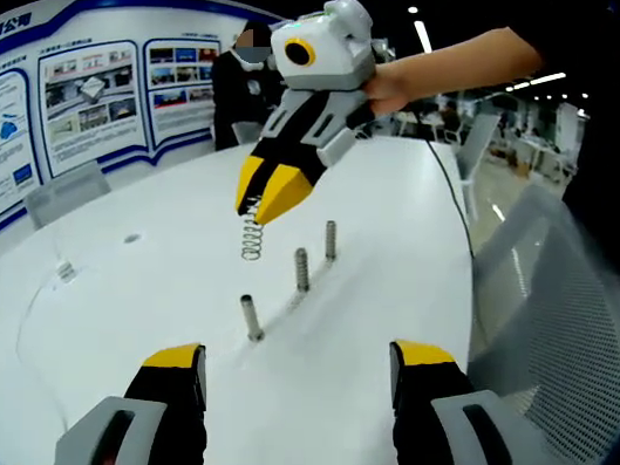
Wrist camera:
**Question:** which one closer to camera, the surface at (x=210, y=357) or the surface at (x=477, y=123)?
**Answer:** The surface at (x=210, y=357) is closest.

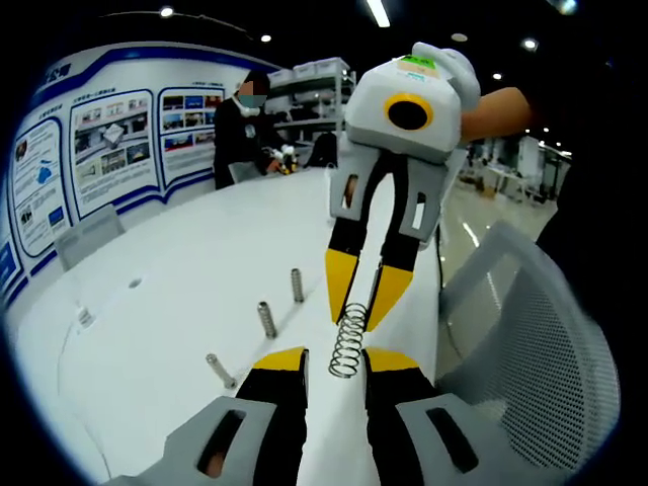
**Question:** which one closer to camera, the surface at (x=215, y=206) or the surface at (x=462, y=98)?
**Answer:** The surface at (x=462, y=98) is closest.

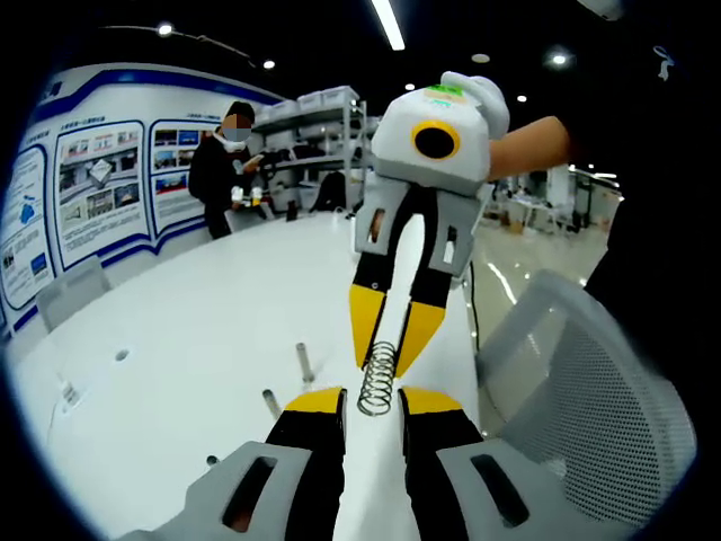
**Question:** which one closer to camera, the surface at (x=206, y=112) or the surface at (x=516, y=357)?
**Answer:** The surface at (x=516, y=357) is closest.

